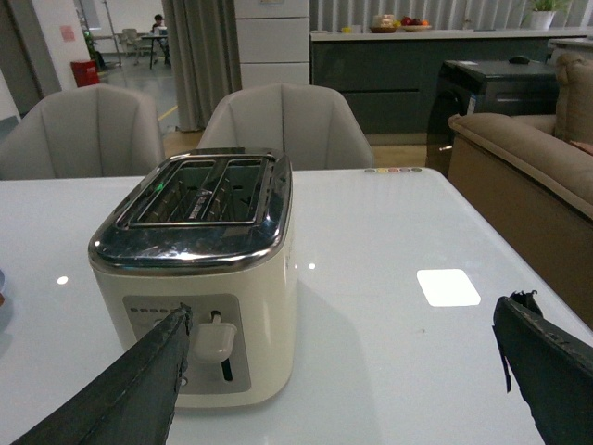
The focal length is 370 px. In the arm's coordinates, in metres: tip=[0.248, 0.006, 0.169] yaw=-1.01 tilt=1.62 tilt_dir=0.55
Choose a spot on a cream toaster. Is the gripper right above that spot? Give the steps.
Cream toaster: at (200, 277)
Going straight down, the gripper lands: below the picture
Error right in the picture ~ -0.076 m
Error up in the picture ~ 0.127 m
Picture right, in the arm's axes = (cos(yaw), sin(yaw)) = (cos(-1.01), sin(-1.01)) = (0.532, -0.847)
Picture up, in the arm's axes = (-sin(yaw), cos(yaw)) = (0.847, 0.532)
Move = error right * picture right + error up * picture up = -0.076 * (0.532, -0.847) + 0.127 * (0.847, 0.532) = (0.067, 0.132) m
Target = tip + move = (0.248, 0.006) + (0.067, 0.132) = (0.315, 0.138) m
Distance to move = sqrt(0.067**2 + 0.132**2) = 0.148 m
Lined up (within 0.02 m)? 0.148 >= 0.02, so no
